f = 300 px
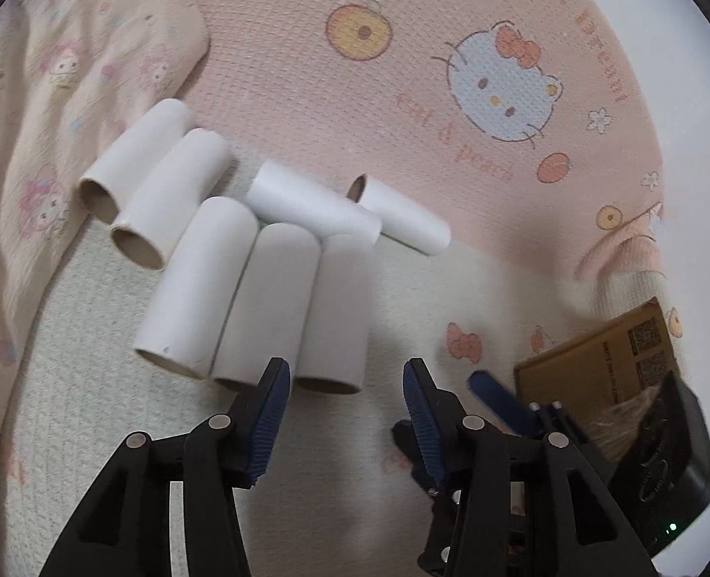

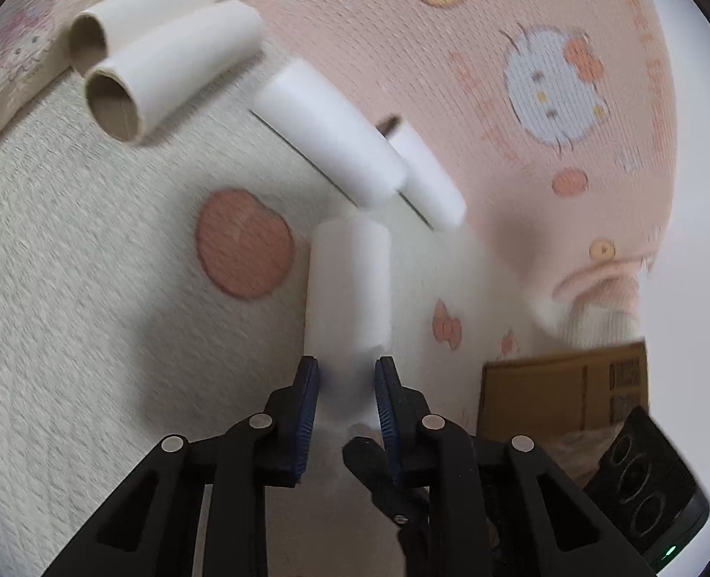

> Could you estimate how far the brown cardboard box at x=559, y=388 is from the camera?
Approx. 22.3 cm
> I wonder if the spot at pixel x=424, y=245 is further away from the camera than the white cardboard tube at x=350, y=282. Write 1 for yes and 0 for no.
1
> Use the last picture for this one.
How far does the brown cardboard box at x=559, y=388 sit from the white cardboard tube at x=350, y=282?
Approx. 23.9 cm
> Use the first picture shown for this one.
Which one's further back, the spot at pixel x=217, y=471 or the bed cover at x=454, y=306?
The bed cover at x=454, y=306
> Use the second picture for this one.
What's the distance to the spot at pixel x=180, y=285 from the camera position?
Approx. 10.5 cm
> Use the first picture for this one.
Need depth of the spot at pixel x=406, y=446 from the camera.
Approx. 13.5 cm
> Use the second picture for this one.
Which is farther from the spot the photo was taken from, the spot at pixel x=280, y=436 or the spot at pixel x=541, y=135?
The spot at pixel x=541, y=135
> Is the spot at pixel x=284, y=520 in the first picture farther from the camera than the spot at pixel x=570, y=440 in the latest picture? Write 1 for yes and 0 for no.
0
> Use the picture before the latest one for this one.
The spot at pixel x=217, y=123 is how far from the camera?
Approx. 20.7 cm
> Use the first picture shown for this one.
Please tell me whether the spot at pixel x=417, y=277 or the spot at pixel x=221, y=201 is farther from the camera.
The spot at pixel x=417, y=277
